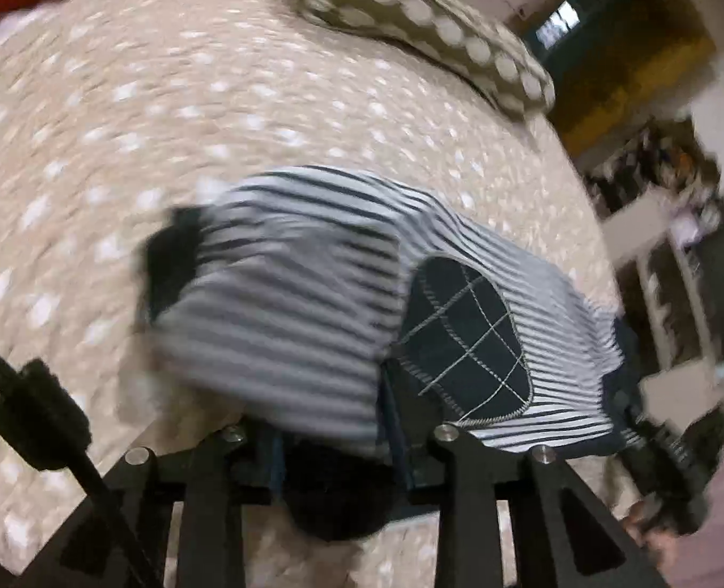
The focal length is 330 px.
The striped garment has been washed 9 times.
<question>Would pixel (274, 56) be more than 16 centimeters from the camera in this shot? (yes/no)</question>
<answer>Yes</answer>
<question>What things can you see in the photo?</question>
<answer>A striped garment with a dark patch, a beige spotted bedspread, a green dotted cushion, black gripper parts and some blurry shelves.</answer>
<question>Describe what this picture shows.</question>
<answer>Black grippers are at a striped garment with a dark oval patch, which lies on a beige spotted bedspread with a dotted cushion and a cluttered room behind it.</answer>
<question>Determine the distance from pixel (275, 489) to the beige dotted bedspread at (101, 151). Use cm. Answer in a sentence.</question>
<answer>Measured point to point, pixel (275, 489) and the beige dotted bedspread at (101, 151) are 16.4 centimeters apart.</answer>
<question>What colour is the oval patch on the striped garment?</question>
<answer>Dark navy or black</answer>
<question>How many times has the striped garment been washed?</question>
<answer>9 times</answer>
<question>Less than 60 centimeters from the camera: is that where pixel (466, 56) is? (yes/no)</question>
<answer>Yes</answer>
